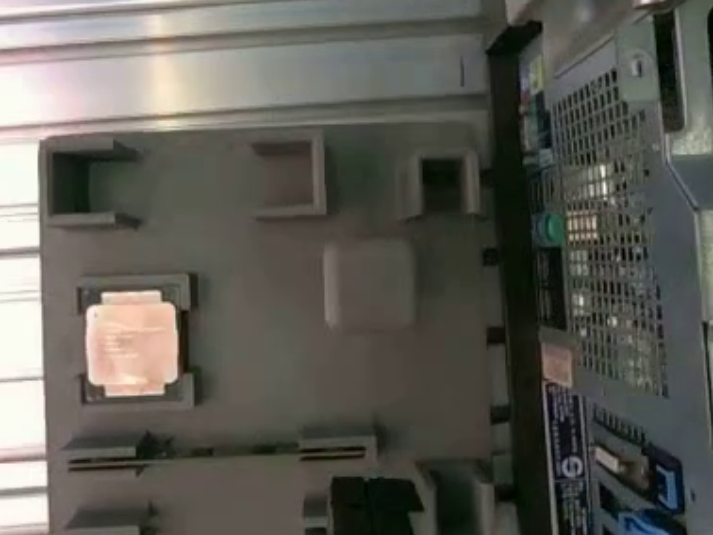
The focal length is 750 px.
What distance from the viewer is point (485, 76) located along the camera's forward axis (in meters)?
0.378

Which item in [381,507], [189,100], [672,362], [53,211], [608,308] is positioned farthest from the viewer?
[189,100]

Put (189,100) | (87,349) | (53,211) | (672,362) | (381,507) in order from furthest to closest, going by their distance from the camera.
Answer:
(189,100) → (87,349) → (53,211) → (672,362) → (381,507)

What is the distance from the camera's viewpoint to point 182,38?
14.50 inches

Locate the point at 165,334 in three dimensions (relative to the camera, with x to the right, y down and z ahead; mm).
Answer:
(-90, 31, 349)

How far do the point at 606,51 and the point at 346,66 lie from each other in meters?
0.148

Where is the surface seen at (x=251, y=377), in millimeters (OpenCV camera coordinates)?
(-51, 53, 366)

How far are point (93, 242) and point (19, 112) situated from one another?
0.077 metres

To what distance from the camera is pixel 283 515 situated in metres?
0.369

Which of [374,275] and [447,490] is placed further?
[447,490]

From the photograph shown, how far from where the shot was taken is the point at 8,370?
36.4 centimetres

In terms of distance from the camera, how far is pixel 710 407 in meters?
0.216

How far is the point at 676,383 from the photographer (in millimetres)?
233

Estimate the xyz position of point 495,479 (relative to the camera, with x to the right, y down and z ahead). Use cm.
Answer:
(6.8, 10.5, 38.0)

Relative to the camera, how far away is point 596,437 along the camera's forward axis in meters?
0.337

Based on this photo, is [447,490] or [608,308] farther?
[447,490]

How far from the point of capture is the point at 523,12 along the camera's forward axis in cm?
30.9

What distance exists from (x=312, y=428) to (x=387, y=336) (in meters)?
0.058

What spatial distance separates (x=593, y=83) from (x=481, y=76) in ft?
0.355

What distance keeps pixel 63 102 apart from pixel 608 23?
25.7 centimetres

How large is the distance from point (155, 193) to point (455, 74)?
162 millimetres

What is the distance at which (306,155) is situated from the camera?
36.0 cm

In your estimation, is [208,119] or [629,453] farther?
[208,119]
